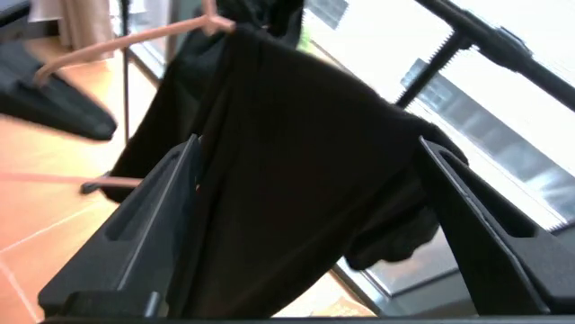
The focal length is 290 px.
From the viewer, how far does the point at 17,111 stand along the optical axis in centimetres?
15.7

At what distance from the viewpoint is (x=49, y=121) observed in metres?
0.164

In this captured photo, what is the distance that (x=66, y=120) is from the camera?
166mm

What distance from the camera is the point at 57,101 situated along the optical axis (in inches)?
6.48

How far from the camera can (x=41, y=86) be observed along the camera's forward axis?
163 millimetres
